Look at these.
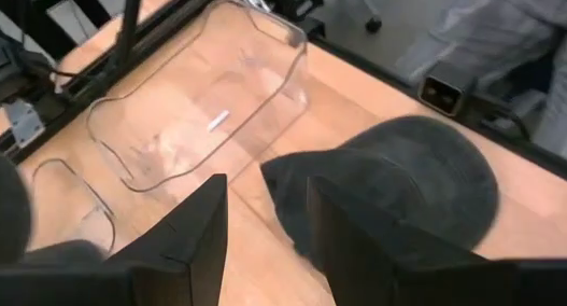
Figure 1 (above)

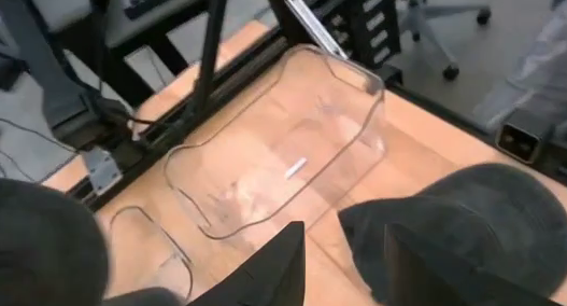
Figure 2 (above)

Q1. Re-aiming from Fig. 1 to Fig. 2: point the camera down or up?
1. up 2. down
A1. 1.

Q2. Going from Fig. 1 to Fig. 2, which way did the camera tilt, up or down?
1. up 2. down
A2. 1.

